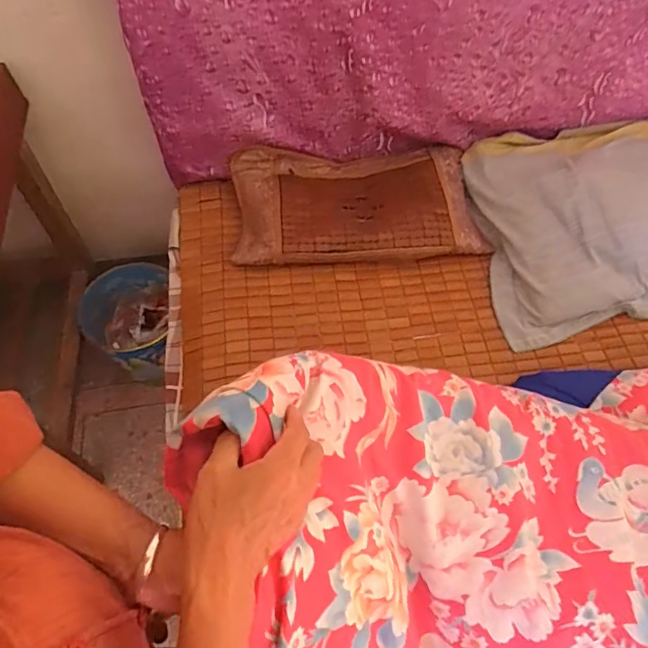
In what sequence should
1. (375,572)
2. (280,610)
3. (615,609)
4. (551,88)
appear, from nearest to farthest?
(280,610) < (375,572) < (615,609) < (551,88)

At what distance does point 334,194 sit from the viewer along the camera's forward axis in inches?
39.34

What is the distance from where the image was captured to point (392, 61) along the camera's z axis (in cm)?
89.7

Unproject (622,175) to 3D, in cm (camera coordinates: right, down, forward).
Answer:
(56.4, -28.1, 95.9)

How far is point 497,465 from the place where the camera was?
0.51 metres

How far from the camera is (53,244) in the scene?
1.18m

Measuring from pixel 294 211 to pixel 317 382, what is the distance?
1.896 ft

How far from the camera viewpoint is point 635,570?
507 mm

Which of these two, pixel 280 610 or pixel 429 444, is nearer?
pixel 280 610

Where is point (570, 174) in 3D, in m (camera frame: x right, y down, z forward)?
(0.467, -0.284, 0.962)

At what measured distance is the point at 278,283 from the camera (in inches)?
36.82

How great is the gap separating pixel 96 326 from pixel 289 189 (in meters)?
0.61

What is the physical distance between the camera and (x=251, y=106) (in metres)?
0.92

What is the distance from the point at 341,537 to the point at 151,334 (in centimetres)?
87.3

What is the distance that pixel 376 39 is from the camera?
86.4 centimetres

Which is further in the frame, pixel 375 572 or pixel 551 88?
pixel 551 88

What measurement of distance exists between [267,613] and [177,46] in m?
0.82

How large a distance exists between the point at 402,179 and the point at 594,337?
467 mm

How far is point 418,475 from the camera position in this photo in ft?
1.59

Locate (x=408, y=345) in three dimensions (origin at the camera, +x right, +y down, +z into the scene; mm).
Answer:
(149, 38, 892)

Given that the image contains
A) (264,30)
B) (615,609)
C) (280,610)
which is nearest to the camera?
(280,610)

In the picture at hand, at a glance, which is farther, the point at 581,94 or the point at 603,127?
the point at 603,127

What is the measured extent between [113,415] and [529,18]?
1240 millimetres
